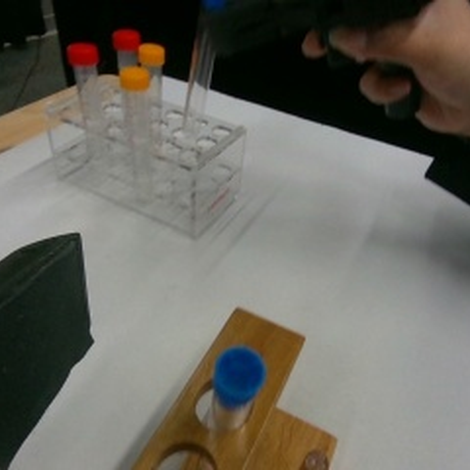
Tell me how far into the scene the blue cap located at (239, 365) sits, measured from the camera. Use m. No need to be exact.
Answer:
~0.14 m
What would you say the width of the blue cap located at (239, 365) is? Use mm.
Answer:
~16 mm
